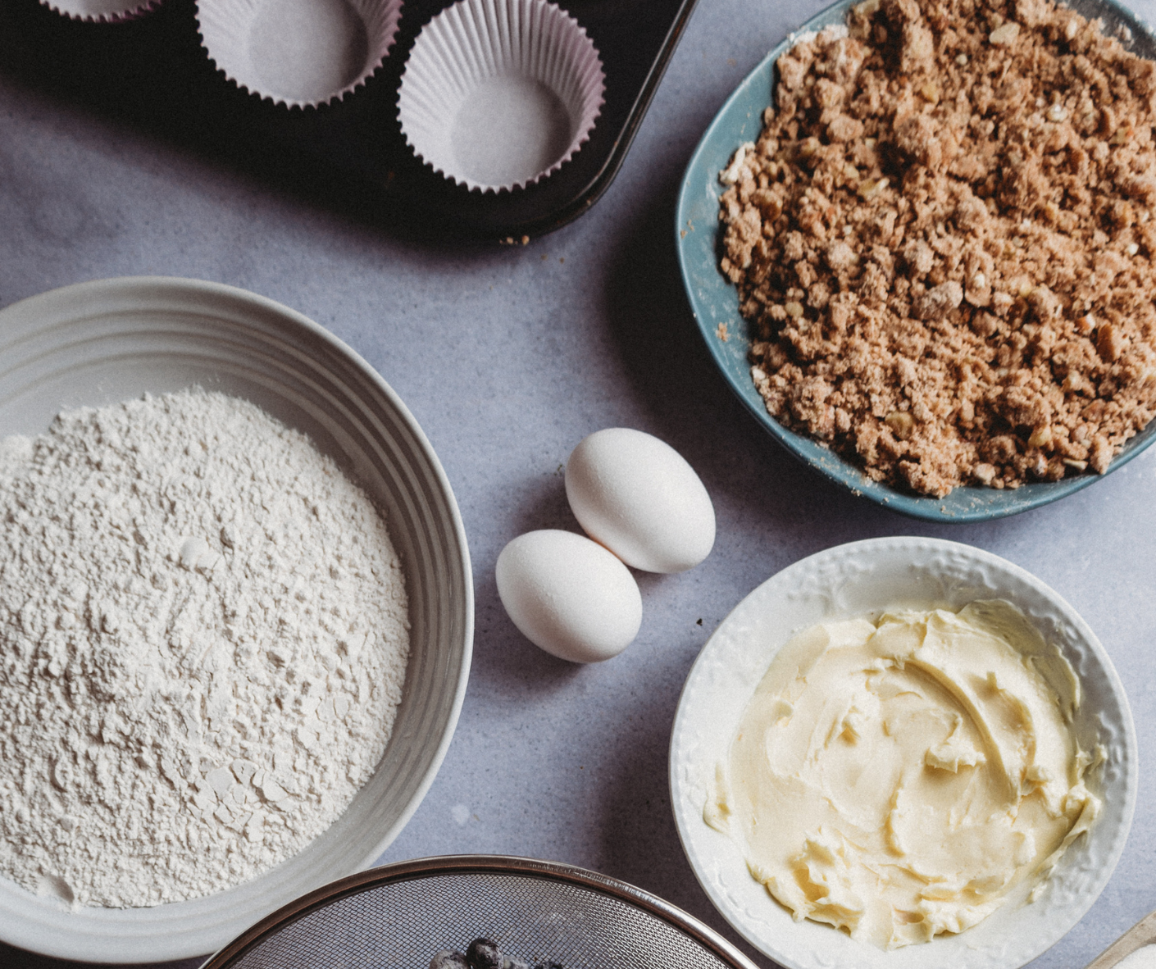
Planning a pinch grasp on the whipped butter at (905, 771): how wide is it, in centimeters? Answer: 13.2 centimeters.
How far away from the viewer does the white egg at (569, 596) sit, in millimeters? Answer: 369 millimeters.
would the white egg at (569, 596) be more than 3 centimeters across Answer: Yes.
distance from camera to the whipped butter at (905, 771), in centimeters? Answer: 38.7 centimeters.
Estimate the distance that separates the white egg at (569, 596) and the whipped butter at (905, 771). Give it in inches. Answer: 5.4 inches.
